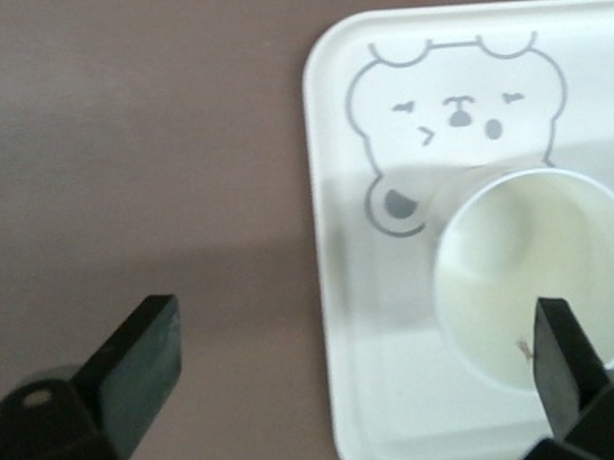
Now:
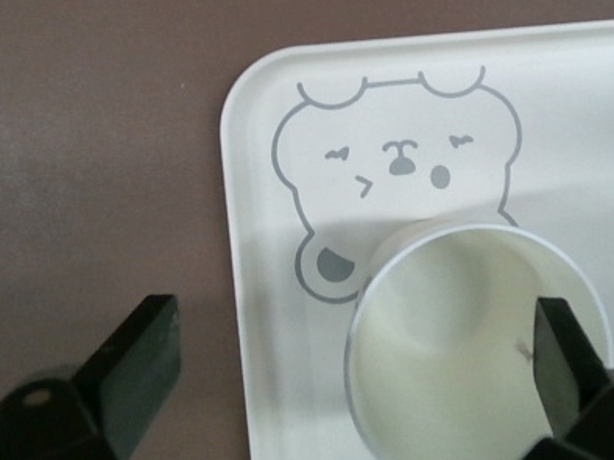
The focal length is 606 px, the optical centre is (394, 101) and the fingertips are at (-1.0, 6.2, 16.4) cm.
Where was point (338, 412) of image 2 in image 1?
[402, 329]
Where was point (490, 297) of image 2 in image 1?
[537, 233]
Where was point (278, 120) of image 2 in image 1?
[351, 76]
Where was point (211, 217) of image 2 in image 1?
[294, 160]
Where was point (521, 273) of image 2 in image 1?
[567, 213]
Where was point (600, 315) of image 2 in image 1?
out of view
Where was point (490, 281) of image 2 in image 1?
[537, 219]
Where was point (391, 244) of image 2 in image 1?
[453, 186]
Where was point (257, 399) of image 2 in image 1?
[334, 320]
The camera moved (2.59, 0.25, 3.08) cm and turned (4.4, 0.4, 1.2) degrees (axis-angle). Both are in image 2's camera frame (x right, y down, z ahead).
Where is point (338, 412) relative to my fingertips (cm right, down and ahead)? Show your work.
In image 1: (402, 329)
Lens distortion: small
Corrected for the turn = (402, 329) rotated by (-4.4, -0.4, -1.2) degrees = (403, 384)
Parallax in x = 403 - 338 = 65 px
Pixels from centre = 403 - 394 = 9 px
Depth = (focal length * move right - pixels from centre * move ahead) / parallax = (606 * 2.59 - 9 * 3.08) / 65 = (1569.54 - 27.72) / 65 = 1541.82 / 65 = 23.7 cm
Right of the camera = (x - centre x) * depth / focal length = (338 - 394) * 23.7 / 606 = -2.2 cm
Down from the camera = (y - centre y) * depth / focal length = (412 - 101) * 23.7 / 606 = 12.2 cm
From the fingertips = (right, down, depth) - fingertips = (-2.2, 12.2, 23.7) - (-1.0, 6.2, 16.4) = (-1.2, 6.0, 7.3) cm
Is that point where the fingertips would close? no
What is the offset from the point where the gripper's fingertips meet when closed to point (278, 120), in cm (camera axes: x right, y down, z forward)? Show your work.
In image 1: (351, 76)
Lens distortion: small
Corrected for the turn = (351, 76) rotated by (-4.4, -0.4, -1.2) degrees = (347, 124)
Parallax in x = 347 - 278 = 69 px
Pixels from centre = 347 - 394 = -47 px
Depth = (focal length * move right - pixels from centre * move ahead) / parallax = (606 * 2.59 - (-47) * 3.08) / 69 = (1569.54 - (-144.76)) / 69 = 1714.3 / 69 = 24.8 cm
Right of the camera = (x - centre x) * depth / focal length = (278 - 394) * 24.8 / 606 = -4.7 cm
Down from the camera = (y - centre y) * depth / focal length = (120 - 101) * 24.8 / 606 = 0.8 cm
From the fingertips = (right, down, depth) - fingertips = (-4.7, 0.8, 24.8) - (-1.0, 6.2, 16.4) = (-3.7, -5.4, 8.4) cm
Is that point where the fingertips would close? no
